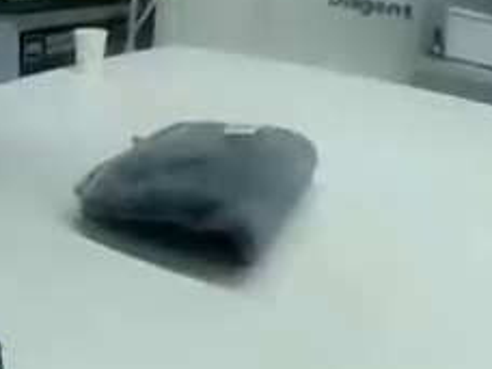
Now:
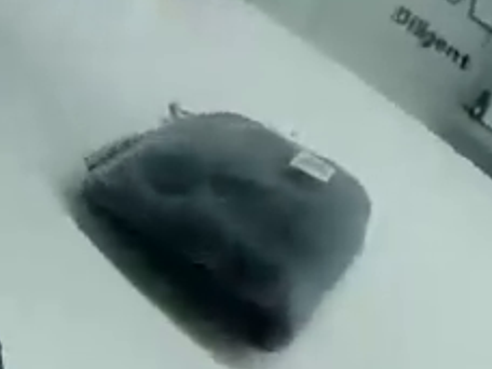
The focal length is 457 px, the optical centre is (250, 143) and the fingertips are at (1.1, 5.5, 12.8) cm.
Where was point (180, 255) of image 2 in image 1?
[155, 221]
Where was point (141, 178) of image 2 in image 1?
[113, 182]
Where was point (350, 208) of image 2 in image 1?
[289, 148]
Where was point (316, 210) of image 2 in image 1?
[259, 158]
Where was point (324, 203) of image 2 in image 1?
[264, 151]
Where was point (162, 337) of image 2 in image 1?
[160, 285]
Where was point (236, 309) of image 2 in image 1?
[208, 242]
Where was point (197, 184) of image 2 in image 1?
[155, 170]
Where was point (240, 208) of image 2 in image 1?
[195, 175]
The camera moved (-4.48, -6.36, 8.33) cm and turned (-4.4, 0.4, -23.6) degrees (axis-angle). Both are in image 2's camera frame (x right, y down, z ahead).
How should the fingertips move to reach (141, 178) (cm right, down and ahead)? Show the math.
Match in image 1: (113, 182)
Lens distortion: small
Without the rotation = (113, 182) rotated by (4.4, -0.4, 23.6) degrees = (112, 89)
Parallax in y = 89 - 178 = -89 px
Pixels from centre = 89 - 143 = -54 px
Depth = (focal length * move down - pixels from centre * move ahead) / parallax = (457 * (-6.36) - (-54) * 8.33) / (-89) = (-2906.52 - (-449.82)) / (-89) = -2456.7 / (-89) = 27.6 cm
Right of the camera = (x - centre x) * depth / focal length = (141 - 250) * 27.6 / 457 = -6.6 cm
Down from the camera = (y - centre y) * depth / focal length = (178 - 143) * 27.6 / 457 = 2.1 cm
From the fingertips = (right, down, depth) - fingertips = (-6.6, 2.1, 27.6) - (1.1, 5.5, 12.8) = (-7.7, -3.4, 14.8) cm
Between the fingers? no
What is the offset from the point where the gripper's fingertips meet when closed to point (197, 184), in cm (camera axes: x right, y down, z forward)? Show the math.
Match in image 1: (155, 170)
Lens distortion: small
Without the rotation = (155, 170) rotated by (4.4, -0.4, 23.6) degrees = (156, 95)
Parallax in y = 95 - 184 = -89 px
Pixels from centre = 95 - 143 = -48 px
Depth = (focal length * move down - pixels from centre * move ahead) / parallax = (457 * (-6.36) - (-48) * 8.33) / (-89) = (-2906.52 - (-399.84)) / (-89) = -2506.68 / (-89) = 28.2 cm
Right of the camera = (x - centre x) * depth / focal length = (197 - 250) * 28.2 / 457 = -3.3 cm
Down from the camera = (y - centre y) * depth / focal length = (184 - 143) * 28.2 / 457 = 2.5 cm
From the fingertips = (right, down, depth) - fingertips = (-3.3, 2.5, 28.2) - (1.1, 5.5, 12.8) = (-4.4, -3.0, 15.4) cm
Between the fingers? no
